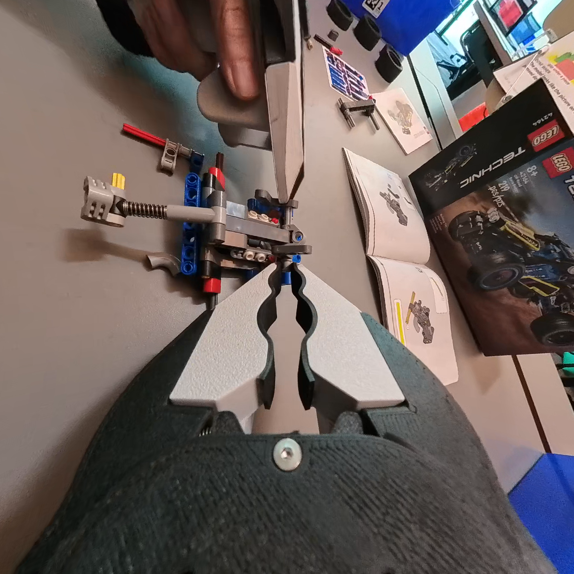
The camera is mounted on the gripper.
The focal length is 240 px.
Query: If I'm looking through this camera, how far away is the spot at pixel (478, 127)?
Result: approx. 268 millimeters
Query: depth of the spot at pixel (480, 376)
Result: approx. 285 millimeters
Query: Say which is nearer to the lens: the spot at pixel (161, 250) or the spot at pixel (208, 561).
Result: the spot at pixel (208, 561)
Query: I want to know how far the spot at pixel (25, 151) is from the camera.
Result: approx. 122 millimeters
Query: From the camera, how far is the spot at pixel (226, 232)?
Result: approx. 124 millimeters
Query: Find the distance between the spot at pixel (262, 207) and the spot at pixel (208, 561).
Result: approx. 151 millimeters
